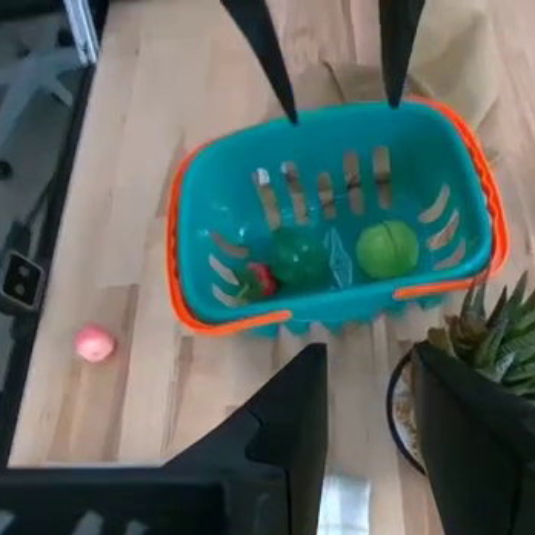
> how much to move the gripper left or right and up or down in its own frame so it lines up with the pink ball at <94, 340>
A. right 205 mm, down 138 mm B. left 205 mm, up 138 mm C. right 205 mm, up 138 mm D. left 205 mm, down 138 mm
D
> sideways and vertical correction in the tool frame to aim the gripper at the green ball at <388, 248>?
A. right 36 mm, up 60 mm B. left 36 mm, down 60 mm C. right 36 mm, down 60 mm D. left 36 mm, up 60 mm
C
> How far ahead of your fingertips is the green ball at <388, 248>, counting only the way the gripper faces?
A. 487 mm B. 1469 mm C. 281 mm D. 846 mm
C
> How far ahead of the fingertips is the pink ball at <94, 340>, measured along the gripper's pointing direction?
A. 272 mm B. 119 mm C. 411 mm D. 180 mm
A
